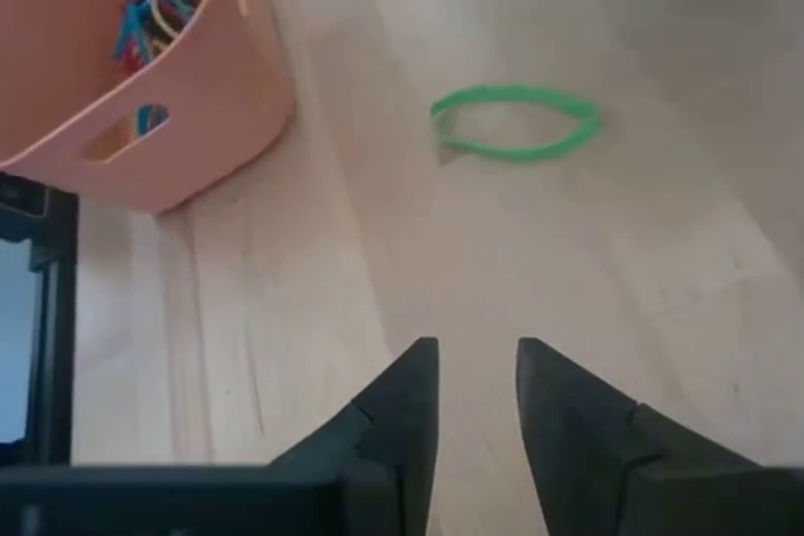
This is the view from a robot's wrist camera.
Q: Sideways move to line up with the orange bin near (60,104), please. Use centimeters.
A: For the orange bin near (60,104): 22.5 cm to the left.
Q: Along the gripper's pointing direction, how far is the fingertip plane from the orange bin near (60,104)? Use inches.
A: That'd be 8.3 in.
